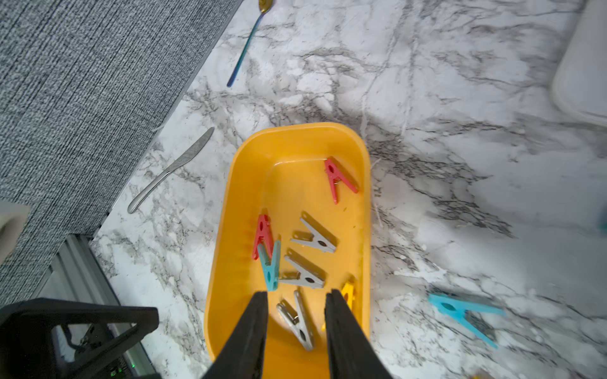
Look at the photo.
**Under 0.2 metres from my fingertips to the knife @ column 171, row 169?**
no

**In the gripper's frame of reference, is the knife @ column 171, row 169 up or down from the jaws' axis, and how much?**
2.6 inches down

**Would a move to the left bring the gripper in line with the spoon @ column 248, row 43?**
yes

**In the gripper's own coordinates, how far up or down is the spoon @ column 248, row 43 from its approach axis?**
5.2 inches up

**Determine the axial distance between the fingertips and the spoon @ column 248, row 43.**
around 16.5 inches

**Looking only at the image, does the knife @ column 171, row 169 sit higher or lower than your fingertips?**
higher

